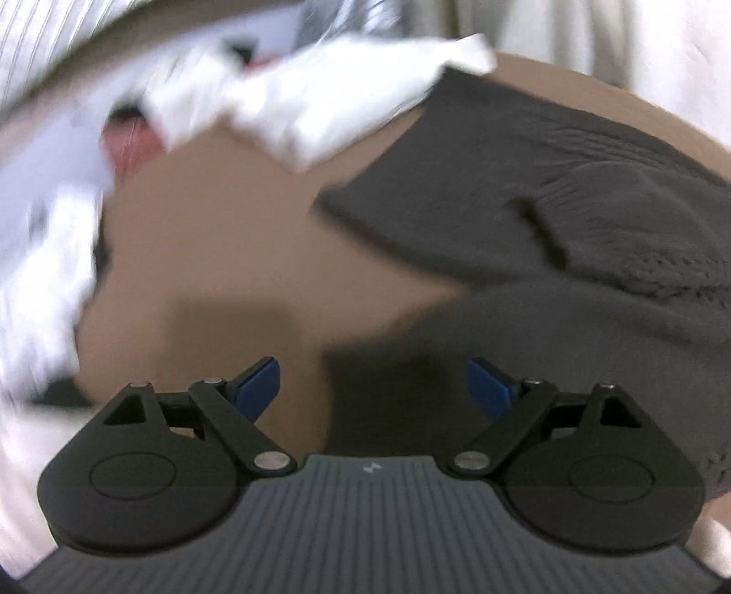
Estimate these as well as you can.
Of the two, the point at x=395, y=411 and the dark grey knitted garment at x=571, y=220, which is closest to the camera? point at x=395, y=411
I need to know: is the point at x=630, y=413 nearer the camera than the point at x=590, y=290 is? Yes.
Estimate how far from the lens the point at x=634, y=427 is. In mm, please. 67
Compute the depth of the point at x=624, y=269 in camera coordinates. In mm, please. 232
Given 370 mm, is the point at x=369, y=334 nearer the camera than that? Yes.
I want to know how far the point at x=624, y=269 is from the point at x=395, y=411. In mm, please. 222
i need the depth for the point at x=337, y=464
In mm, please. 65
